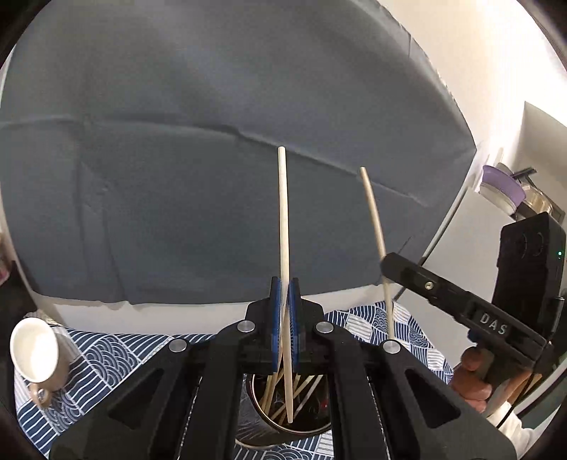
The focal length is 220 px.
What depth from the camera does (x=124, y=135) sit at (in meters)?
0.176

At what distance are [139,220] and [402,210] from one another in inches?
21.35

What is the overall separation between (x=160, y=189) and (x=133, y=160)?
0.166ft

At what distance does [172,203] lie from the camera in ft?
0.818

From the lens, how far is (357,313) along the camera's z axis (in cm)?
52.2

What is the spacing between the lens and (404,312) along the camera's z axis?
58.9cm

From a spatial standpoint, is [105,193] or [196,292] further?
[196,292]

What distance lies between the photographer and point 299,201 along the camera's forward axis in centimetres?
33.3

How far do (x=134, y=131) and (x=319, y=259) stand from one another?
15.58 inches

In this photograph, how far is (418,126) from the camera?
0.344 meters

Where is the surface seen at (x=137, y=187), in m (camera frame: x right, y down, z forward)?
(-0.175, -0.052, 0.216)

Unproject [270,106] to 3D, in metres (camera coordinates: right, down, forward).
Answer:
(-0.015, -0.149, 0.230)

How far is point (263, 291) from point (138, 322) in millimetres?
270

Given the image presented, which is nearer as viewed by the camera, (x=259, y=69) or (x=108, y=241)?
(x=259, y=69)

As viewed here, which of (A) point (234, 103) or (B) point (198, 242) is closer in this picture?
(A) point (234, 103)

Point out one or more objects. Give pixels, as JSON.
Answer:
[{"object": "dark round holder", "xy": [312, 430]}]

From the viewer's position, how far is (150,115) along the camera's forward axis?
0.583 feet

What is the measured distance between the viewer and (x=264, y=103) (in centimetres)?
22.5
